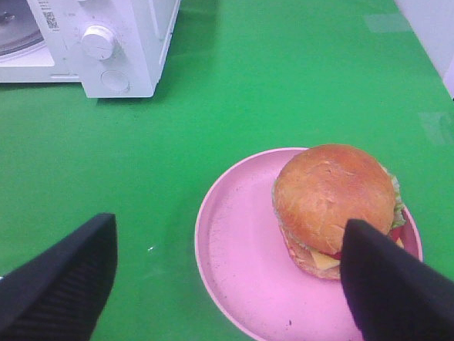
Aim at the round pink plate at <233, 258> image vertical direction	Down
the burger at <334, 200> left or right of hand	Right
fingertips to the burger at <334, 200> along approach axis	16.4 cm
